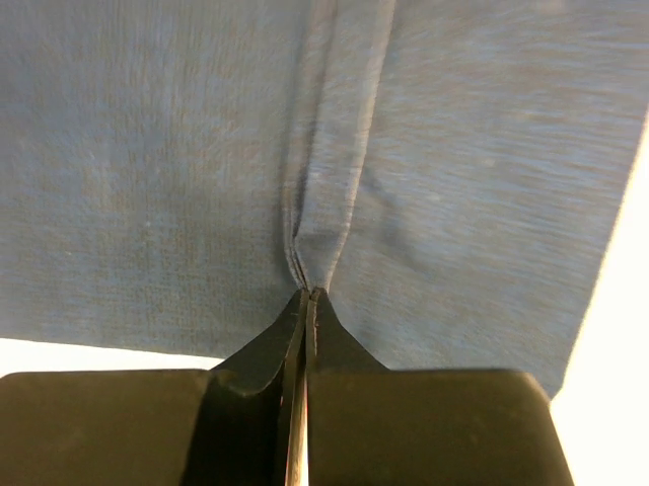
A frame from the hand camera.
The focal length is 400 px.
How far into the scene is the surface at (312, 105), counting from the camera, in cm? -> Approximately 14.4 centimeters.
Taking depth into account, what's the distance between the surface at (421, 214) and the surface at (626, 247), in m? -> That's roughly 0.084 meters.
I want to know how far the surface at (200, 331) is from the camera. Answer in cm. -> Around 16.5 centimeters.
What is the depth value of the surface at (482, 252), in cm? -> That's 15.4 centimeters.
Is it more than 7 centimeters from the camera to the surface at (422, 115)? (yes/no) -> yes
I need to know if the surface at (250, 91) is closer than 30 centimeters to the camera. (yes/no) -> yes
